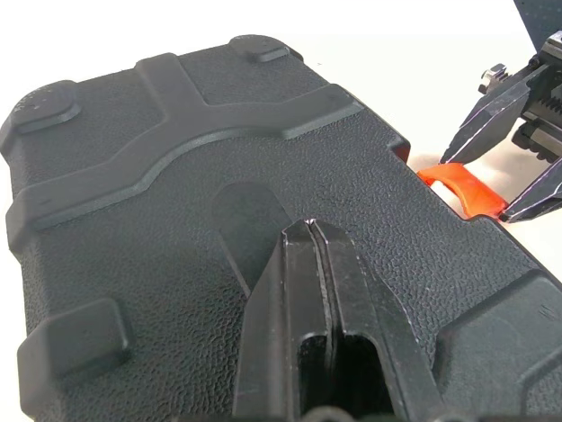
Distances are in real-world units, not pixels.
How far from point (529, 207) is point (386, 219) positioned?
8.6 centimetres

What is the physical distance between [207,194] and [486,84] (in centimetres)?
15.4

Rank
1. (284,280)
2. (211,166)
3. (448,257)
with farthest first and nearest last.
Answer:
(211,166), (448,257), (284,280)

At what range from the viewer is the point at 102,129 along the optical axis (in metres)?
0.14

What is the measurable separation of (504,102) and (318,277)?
0.14 metres

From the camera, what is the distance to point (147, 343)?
0.09m

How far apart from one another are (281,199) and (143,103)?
0.254 ft

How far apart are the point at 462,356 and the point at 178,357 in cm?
6.7

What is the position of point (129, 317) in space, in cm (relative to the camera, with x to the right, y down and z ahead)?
(-3.9, 2.8, 9.2)

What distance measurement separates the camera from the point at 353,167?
121 mm

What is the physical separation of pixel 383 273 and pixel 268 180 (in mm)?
47

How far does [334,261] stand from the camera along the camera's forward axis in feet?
0.23

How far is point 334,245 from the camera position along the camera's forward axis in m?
0.07

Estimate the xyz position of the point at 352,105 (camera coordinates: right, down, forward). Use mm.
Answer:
(28, -41, 138)

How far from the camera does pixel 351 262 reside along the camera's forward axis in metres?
0.07

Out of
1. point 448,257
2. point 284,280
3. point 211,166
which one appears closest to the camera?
point 284,280

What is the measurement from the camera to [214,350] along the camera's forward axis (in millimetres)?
86

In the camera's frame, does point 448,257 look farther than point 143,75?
No

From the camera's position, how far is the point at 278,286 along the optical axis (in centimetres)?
6.5

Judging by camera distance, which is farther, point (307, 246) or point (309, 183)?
point (309, 183)

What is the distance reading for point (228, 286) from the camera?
96 mm

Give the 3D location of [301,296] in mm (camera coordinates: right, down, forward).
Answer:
(4, 15, 62)
